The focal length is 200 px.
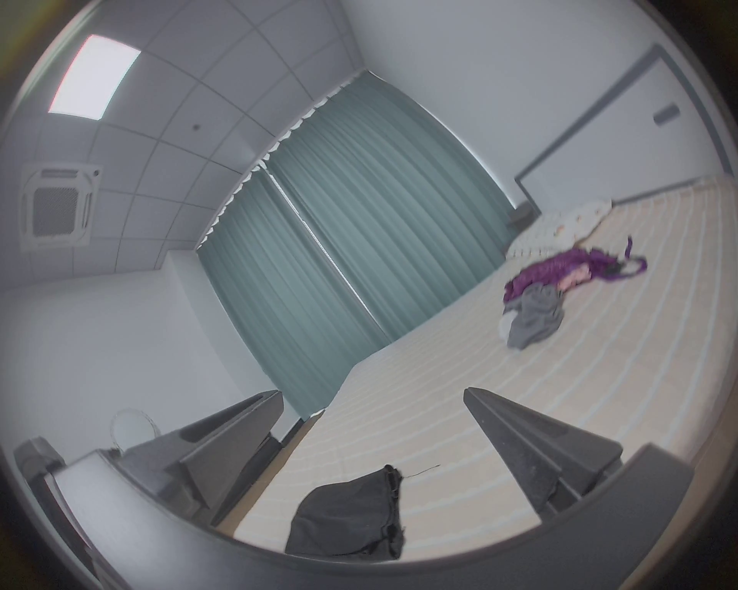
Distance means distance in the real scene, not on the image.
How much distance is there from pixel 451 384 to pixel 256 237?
2377 millimetres

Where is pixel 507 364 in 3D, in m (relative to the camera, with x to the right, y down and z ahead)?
(0.398, 0.196, 0.482)

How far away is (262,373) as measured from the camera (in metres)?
2.302

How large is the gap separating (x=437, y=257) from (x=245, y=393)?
2.533 m

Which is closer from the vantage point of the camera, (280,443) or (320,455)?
(320,455)

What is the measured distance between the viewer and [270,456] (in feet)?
5.522

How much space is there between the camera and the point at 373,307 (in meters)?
1.883

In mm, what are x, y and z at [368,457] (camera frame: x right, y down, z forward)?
(0, 489, 502)

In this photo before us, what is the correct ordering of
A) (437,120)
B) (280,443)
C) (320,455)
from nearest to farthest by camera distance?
1. (320,455)
2. (437,120)
3. (280,443)

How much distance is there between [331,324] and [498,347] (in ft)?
5.411

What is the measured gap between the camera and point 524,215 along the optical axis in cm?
128.6

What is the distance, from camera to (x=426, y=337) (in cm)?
117.0

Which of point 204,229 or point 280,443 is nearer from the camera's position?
point 280,443

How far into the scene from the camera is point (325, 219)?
1.866 metres

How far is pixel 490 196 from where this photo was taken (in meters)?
1.516

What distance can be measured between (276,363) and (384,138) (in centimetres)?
277.2

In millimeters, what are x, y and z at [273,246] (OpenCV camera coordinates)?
(-1060, -546, 2051)

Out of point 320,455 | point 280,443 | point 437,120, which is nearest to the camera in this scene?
point 320,455

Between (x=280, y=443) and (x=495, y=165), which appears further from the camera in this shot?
(x=280, y=443)

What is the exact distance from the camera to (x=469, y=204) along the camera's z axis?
61.76 inches

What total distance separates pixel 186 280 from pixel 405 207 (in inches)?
110.52

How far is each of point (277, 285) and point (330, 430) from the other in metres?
1.713

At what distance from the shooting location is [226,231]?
2.203 m
